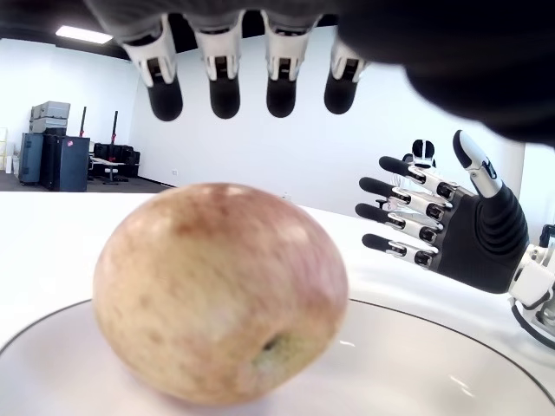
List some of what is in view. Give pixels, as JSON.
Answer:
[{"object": "round reddish-yellow apple", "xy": [221, 290]}]

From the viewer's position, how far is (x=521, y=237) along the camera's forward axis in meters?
0.209
